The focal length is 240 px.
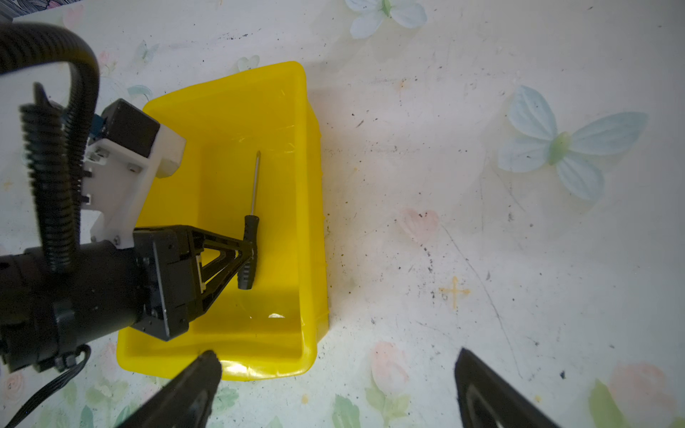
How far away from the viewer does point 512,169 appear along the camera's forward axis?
22.6 centimetres

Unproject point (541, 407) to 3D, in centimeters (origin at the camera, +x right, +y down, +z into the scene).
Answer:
(16.4, 13.7, 19.1)

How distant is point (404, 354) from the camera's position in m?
0.221

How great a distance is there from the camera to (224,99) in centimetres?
24.5

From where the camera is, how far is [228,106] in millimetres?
253

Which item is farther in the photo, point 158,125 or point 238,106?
point 238,106

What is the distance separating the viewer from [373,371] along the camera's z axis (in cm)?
22.5

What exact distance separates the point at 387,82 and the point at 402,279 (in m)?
0.205

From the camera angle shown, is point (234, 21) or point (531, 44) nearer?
point (531, 44)

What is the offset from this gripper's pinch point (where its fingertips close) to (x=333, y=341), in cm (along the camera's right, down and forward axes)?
(-0.2, 5.9, 14.4)

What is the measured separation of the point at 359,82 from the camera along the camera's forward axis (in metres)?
0.282

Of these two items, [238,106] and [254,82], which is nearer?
[254,82]

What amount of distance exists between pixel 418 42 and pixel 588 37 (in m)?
0.157

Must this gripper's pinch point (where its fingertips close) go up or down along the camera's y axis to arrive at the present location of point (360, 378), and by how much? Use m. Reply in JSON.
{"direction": "down", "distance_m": 0.087}

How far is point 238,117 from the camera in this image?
10.68 inches

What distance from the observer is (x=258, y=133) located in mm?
297

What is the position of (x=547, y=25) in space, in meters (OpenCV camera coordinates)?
(0.212, -0.187, 0.242)

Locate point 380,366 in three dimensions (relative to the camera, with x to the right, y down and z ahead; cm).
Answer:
(4.1, 12.5, 22.4)

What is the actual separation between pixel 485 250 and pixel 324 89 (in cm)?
24.3

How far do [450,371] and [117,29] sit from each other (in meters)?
0.680

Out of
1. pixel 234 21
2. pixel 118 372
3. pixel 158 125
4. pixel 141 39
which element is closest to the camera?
pixel 158 125

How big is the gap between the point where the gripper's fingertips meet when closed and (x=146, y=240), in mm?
142

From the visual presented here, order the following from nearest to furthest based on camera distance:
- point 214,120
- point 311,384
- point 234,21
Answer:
1. point 311,384
2. point 214,120
3. point 234,21

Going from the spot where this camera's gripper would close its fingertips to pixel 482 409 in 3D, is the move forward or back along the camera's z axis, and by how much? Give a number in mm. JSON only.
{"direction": "back", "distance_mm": 19}

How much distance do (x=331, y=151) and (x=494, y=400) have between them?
247 mm

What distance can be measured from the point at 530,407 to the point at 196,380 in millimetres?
98

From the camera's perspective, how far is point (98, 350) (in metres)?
0.308
